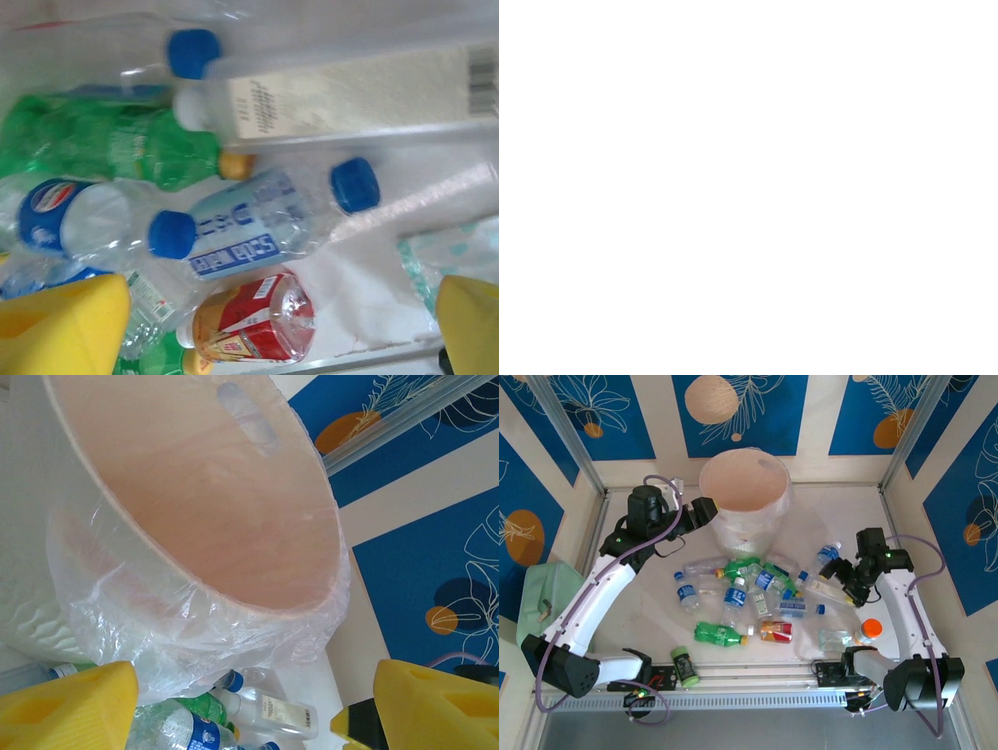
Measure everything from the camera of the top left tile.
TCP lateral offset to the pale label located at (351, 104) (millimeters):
right 32
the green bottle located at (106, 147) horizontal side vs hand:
left
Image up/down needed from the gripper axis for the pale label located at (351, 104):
up
